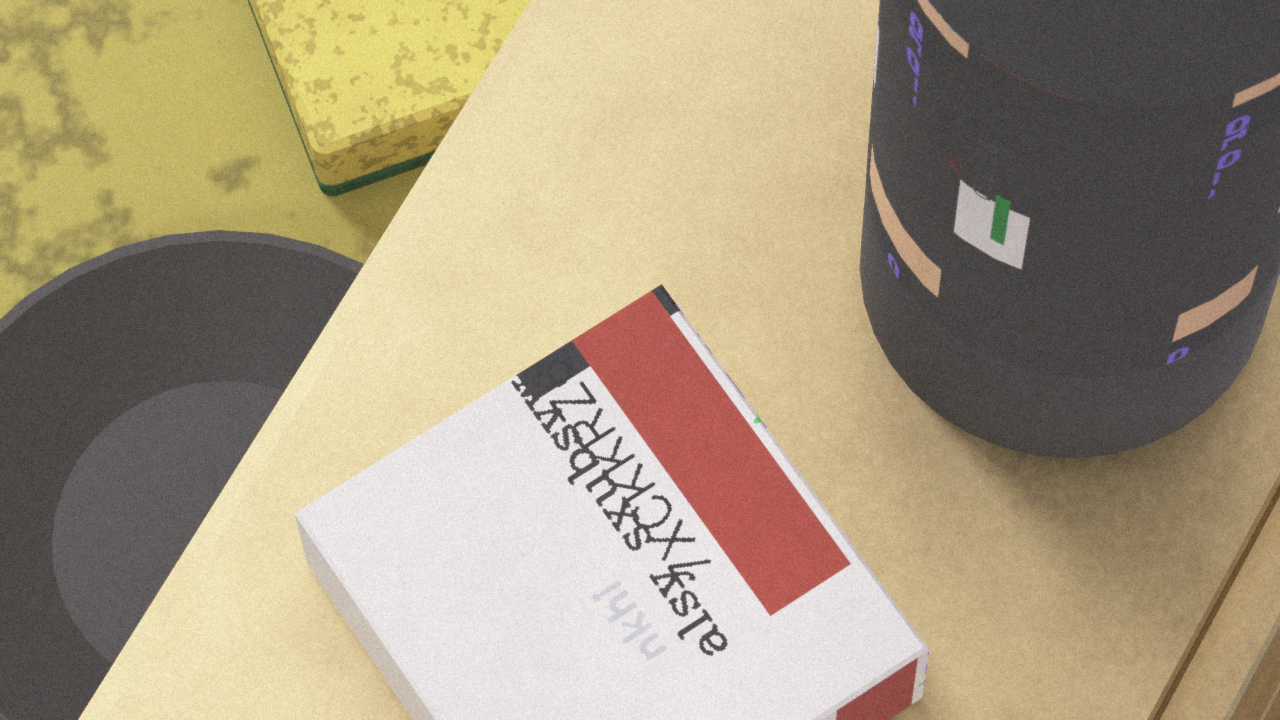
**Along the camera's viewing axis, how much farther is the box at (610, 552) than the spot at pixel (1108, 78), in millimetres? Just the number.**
112

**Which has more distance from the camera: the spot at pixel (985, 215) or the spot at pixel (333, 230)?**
spot at pixel (333, 230)

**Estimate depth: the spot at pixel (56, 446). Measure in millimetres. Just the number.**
1142

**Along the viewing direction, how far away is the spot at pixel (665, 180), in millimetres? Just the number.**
831

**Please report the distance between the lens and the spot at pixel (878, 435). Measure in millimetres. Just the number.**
812

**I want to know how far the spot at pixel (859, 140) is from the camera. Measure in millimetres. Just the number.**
834

